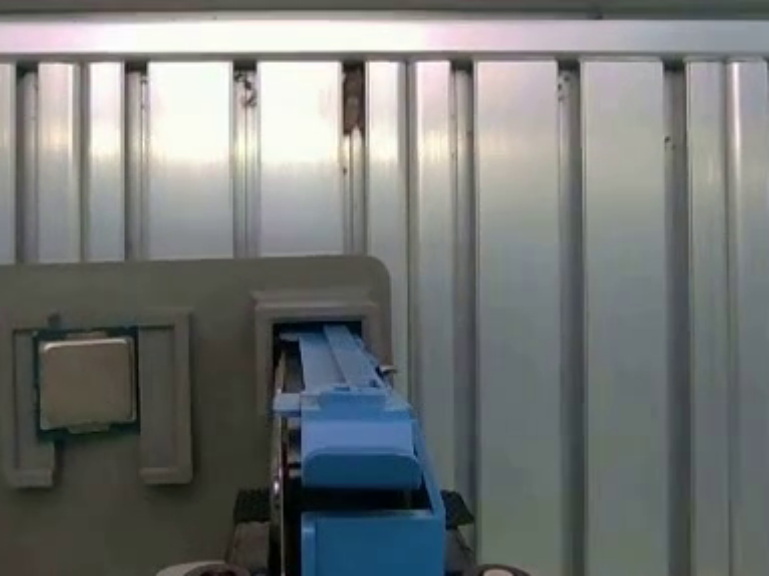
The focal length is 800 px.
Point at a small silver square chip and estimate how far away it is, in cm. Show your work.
Position in the image: (85, 382)
Endpoints: (39, 382), (135, 382)
Size in pixels = 135 - 39 = 96 px
Real size ≈ 3.2 cm
Depth = focal length · real size / size in pixels = 800 · 3.2 / 96 = 26.7 cm
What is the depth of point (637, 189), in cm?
29.6
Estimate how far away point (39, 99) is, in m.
0.294
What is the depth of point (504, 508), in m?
0.293
